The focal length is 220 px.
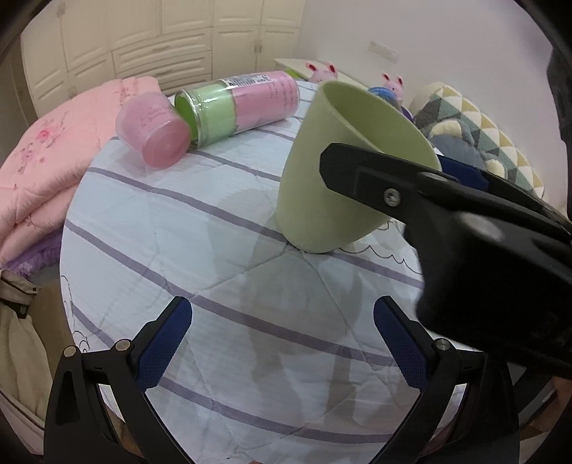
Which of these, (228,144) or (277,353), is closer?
(277,353)

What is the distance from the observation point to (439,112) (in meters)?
0.651

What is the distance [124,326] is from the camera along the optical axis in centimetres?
11.1

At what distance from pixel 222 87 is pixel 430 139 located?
0.812 m

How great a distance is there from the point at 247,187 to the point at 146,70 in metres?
1.799

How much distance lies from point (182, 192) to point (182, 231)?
0.133ft

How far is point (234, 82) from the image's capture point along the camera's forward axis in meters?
0.181

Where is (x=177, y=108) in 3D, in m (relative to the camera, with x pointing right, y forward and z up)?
(-0.105, 0.178, 0.129)

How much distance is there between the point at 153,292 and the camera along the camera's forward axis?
0.128 m

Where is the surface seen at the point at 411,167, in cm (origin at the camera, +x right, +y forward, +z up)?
(3.8, 5.4, 2.0)

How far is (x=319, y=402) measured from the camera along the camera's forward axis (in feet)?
0.342

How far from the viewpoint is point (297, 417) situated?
0.098 metres

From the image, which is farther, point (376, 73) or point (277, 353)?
point (376, 73)

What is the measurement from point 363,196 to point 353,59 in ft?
5.456

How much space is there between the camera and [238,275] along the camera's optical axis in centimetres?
14.5

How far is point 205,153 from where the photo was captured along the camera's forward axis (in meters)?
0.206

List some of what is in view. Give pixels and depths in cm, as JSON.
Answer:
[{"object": "light green cup", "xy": [304, 178], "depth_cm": 10.8}, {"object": "striped quilt", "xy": [200, 250], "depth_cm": 15.1}]

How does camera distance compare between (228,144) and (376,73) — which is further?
(376,73)
